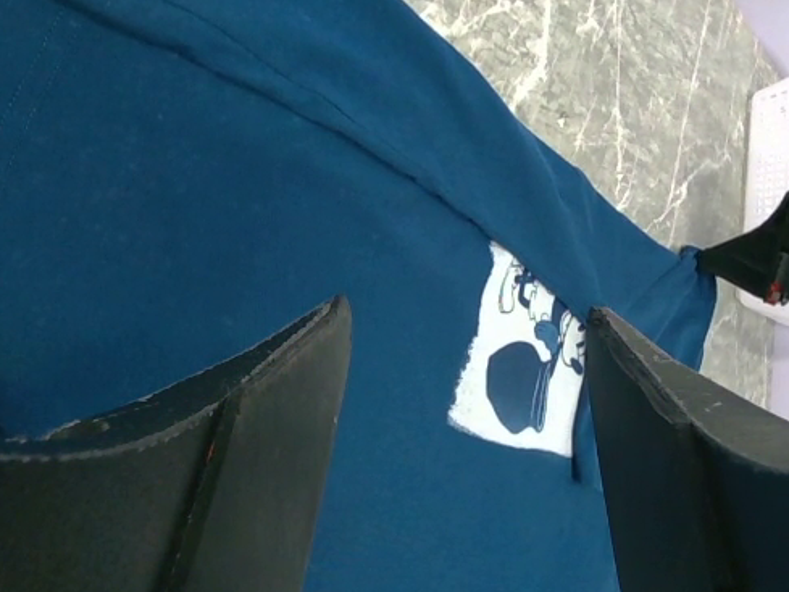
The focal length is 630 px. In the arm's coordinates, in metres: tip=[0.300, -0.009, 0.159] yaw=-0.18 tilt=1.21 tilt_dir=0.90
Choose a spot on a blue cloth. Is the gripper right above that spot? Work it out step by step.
Blue cloth: at (229, 137)
Spot straight below the gripper: (182, 306)
Gap right in the picture ≈ 0.015 m
Gap up in the picture ≈ 0.069 m
Picture right, in the arm's axes = (cos(yaw), sin(yaw)) = (cos(-0.18), sin(-0.18)) = (0.984, -0.179)
Picture up, in the arm's axes = (-sin(yaw), cos(yaw)) = (0.179, 0.984)
Move = gap right × picture right + gap up × picture up = 0.015 × (0.984, -0.179) + 0.069 × (0.179, 0.984) = (0.027, 0.065) m
New position = tip + move = (0.300, -0.009) + (0.027, 0.065) = (0.327, 0.056) m
Length of the move = √(0.027² + 0.065²) = 0.070 m
Lined up (within 0.02 m)? 0.070 ≥ 0.02, so no
